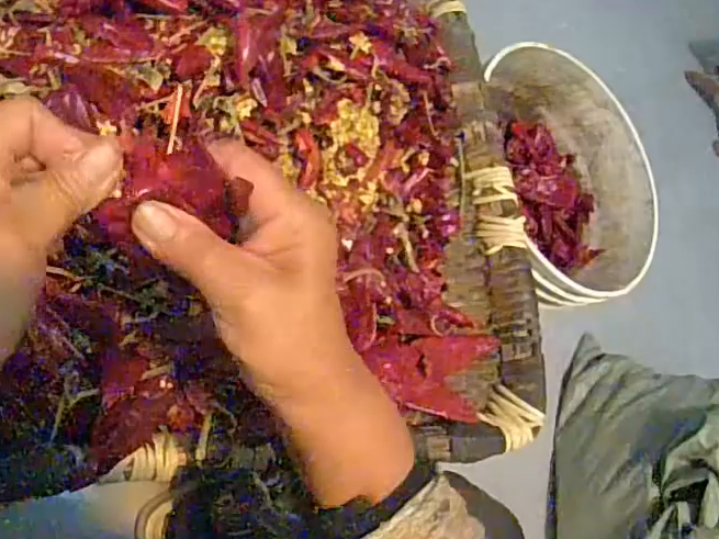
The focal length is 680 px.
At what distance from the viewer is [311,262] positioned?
27.5 cm

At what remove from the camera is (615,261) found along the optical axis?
794mm

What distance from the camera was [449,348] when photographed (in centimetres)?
55.0

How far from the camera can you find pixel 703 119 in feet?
5.021

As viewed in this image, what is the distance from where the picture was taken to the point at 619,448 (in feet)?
3.166

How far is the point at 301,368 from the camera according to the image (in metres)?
0.278

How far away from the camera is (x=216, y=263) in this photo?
0.267 m
